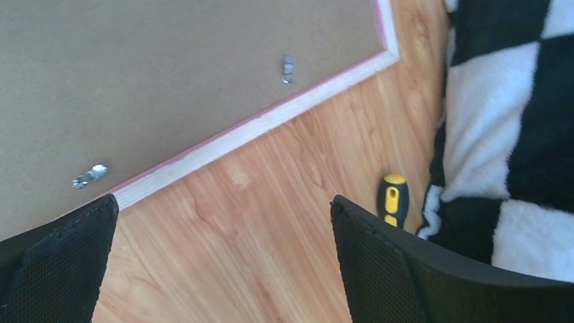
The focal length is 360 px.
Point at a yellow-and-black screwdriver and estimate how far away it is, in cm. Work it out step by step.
Pixel: (393, 195)
Edges: (377, 198), (408, 202)
Apparent size = √((408 - 377)² + (202 - 198)²) = 31 px
True size ≈ 3.1 cm
Distance = focal length × true size / apparent size = 360 × 3.1 / 31 = 36.0 cm
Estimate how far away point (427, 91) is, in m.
0.402
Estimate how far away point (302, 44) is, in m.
0.312
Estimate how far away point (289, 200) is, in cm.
33.7
